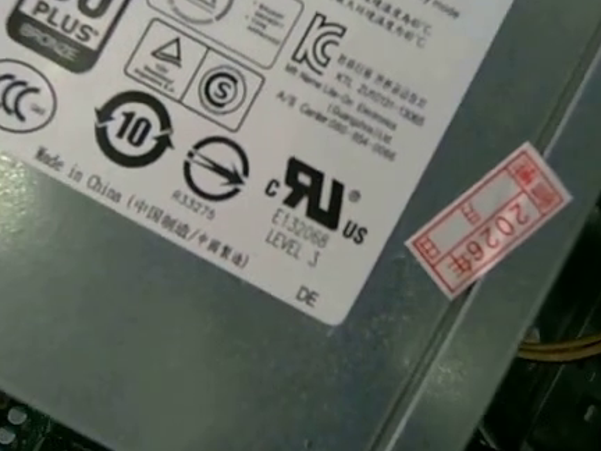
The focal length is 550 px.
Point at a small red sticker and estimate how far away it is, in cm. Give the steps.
Pixel: (486, 223)
Edge pixels: (429, 270), (550, 170)
Size in pixels = √((550 - 429)² + (270 - 170)²) = 157 px
Real size ≈ 1.5 cm
Distance from the camera = focal length · real size / size in pixels = 550 · 1.5 / 157 = 5.3 cm
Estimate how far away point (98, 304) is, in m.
0.05
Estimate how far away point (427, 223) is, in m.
0.05
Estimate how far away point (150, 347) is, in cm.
5.0
